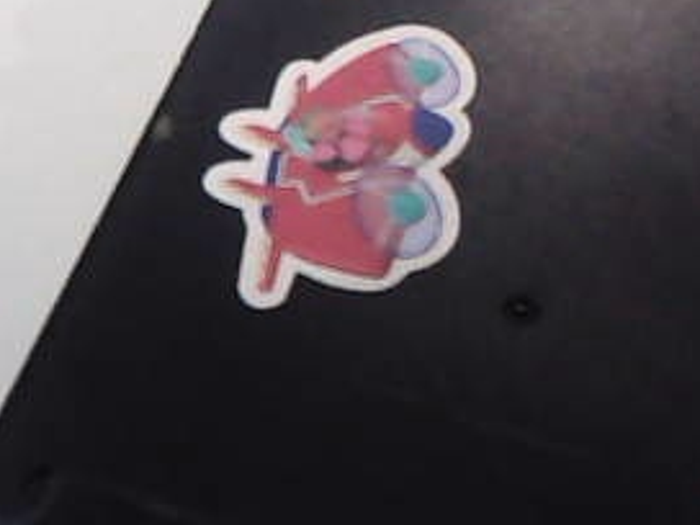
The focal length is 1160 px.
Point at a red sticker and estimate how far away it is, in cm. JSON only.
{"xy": [343, 196], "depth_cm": 15.3}
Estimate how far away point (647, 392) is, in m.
0.135
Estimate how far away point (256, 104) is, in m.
0.163
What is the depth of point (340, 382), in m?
0.137
